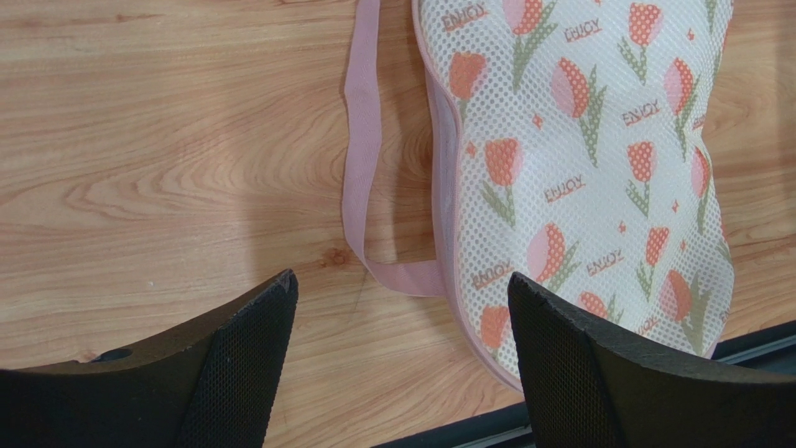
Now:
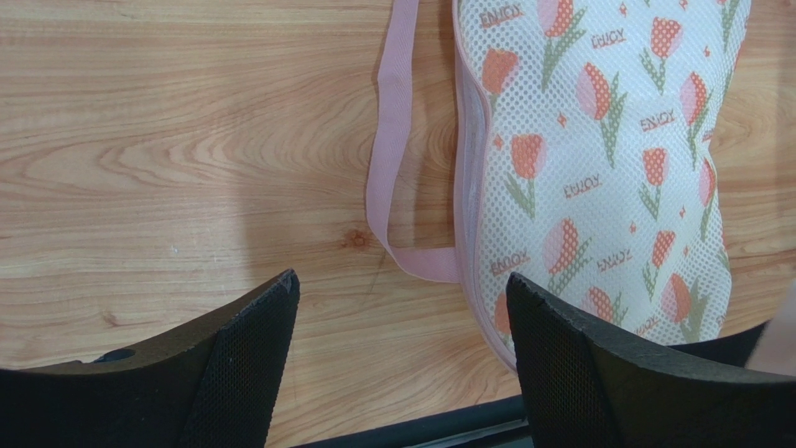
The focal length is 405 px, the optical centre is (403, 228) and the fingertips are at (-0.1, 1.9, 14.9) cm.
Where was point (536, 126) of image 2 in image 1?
[510, 130]
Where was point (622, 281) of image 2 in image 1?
[615, 283]
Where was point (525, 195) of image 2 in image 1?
[503, 202]
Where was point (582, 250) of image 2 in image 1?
[569, 255]
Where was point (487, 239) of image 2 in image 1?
[466, 252]
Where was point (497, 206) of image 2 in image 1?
[474, 217]
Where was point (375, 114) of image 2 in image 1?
[345, 128]
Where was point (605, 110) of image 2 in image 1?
[584, 106]
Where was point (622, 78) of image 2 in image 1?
[600, 70]
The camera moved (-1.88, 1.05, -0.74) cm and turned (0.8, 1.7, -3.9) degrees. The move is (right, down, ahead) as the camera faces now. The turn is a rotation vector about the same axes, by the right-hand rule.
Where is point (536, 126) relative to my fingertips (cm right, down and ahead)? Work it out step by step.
Same point in image 1: (510, 130)
Lens distortion: small
Without the rotation = (510, 130) rotated by (-0.8, -1.7, 3.9) degrees = (503, 144)
Disparity in x = 503 - 536 = -33 px
Pixels from centre = 503 - 403 = 100 px
Depth = (focal length * move right - pixels from centre * move ahead) / disparity = (405 * (-1.88) - 100 * (-0.74)) / (-33) = (-761.4 - (-74)) / (-33) = -687.4 / (-33) = 20.8 cm
Right of the camera = (x - centre x) * depth / focal length = (536 - 403) * 20.8 / 405 = 6.8 cm
Down from the camera = (y - centre y) * depth / focal length = (126 - 228) * 20.8 / 405 = -5.2 cm
Offset = (right, down, depth) - fingertips = (6.8, -5.2, 20.8) - (-0.1, 1.9, 14.9) = (6.9, -7.1, 5.9) cm
Between the fingers? no
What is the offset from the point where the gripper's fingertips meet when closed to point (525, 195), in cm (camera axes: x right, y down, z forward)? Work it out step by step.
Same point in image 1: (503, 202)
Lens distortion: small
Without the rotation = (503, 202) rotated by (-0.8, -1.7, 3.9) degrees = (492, 214)
Disparity in x = 492 - 525 = -33 px
Pixels from centre = 492 - 403 = 89 px
Depth = (focal length * move right - pixels from centre * move ahead) / disparity = (405 * (-1.88) - 89 * (-0.74)) / (-33) = (-761.4 - (-65.86)) / (-33) = -695.54 / (-33) = 21.1 cm
Right of the camera = (x - centre x) * depth / focal length = (525 - 403) * 21.1 / 405 = 6.4 cm
Down from the camera = (y - centre y) * depth / focal length = (195 - 228) * 21.1 / 405 = -1.7 cm
Offset = (right, down, depth) - fingertips = (6.4, -1.7, 21.1) - (-0.1, 1.9, 14.9) = (6.5, -3.6, 6.2) cm
Between the fingers? no
